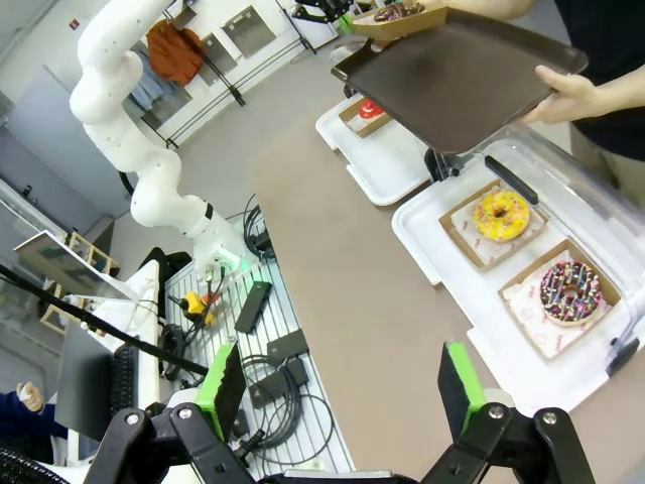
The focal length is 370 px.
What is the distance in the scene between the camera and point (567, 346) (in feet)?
1.338

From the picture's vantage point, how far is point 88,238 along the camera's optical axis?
422.8cm

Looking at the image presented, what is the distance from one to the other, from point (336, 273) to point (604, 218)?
498 millimetres

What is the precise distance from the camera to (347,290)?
0.672m

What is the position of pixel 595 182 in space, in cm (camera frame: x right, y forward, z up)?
(44.9, 48.4, 11.2)

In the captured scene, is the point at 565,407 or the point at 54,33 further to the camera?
the point at 54,33

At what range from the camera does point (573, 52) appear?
36.2 centimetres

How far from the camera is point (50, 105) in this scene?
3107 millimetres

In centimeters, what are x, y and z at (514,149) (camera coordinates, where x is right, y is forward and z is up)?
(37.0, 63.0, 19.4)

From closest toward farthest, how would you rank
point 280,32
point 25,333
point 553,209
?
1. point 553,209
2. point 25,333
3. point 280,32

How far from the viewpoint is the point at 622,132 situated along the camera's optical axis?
451 mm

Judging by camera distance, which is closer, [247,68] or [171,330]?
[171,330]

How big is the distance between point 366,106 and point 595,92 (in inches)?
24.73

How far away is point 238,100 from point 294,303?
11.372 feet

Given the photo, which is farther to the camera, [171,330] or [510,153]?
[171,330]

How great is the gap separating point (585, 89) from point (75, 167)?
191.46 inches

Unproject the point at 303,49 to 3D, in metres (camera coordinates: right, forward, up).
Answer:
(-0.219, 3.666, 2.217)

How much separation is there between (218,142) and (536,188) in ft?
10.785

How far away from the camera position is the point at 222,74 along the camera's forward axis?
357.9 centimetres

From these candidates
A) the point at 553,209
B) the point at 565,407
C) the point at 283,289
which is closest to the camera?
the point at 565,407

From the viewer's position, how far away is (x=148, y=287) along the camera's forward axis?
1.213 meters

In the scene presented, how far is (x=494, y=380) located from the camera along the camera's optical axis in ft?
1.488

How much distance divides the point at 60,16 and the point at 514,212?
4361 mm
